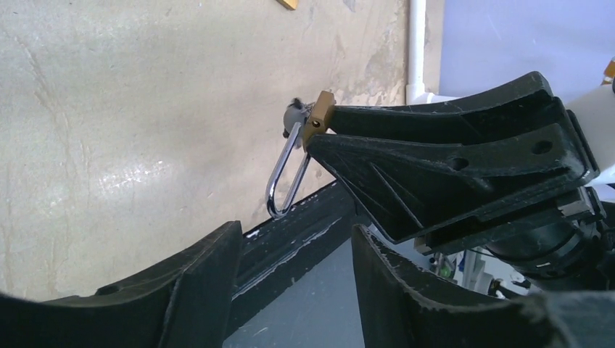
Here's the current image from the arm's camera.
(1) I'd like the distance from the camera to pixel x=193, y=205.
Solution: Around 308 mm
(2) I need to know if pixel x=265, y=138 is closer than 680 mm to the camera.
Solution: Yes
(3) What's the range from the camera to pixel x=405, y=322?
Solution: Around 61 mm
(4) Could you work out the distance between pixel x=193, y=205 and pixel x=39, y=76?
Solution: Around 154 mm
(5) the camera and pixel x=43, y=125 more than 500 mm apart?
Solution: No
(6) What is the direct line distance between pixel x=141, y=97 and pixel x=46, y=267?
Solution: Around 146 mm
